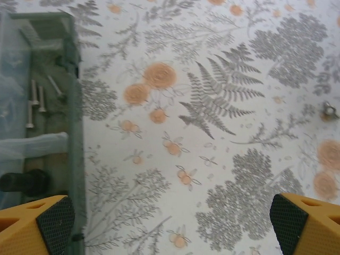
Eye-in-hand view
How far away is the organiser box at <74, 106> from the hand's fingertips?
a: 15.3 centimetres
b: 7.8 centimetres
Answer: a
